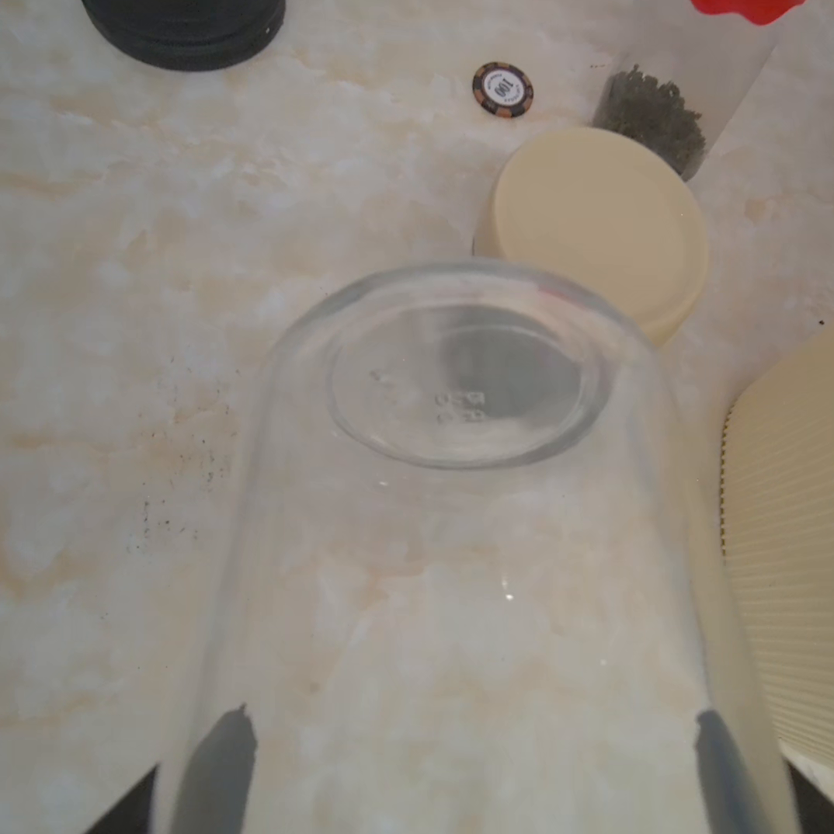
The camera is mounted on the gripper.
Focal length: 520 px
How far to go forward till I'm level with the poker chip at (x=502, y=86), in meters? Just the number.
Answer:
0.336
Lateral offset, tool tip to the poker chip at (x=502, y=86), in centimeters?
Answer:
right by 1.7
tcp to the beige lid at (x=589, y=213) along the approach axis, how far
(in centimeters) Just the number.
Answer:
13.3
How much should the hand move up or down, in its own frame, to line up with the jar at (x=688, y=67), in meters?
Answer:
up by 0.129
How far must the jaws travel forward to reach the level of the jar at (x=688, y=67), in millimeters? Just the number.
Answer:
242
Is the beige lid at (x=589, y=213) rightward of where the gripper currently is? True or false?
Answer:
true
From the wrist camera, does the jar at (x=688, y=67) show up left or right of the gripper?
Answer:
right
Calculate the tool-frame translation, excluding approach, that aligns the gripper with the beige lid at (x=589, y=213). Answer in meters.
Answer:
right by 0.039; up by 0.075
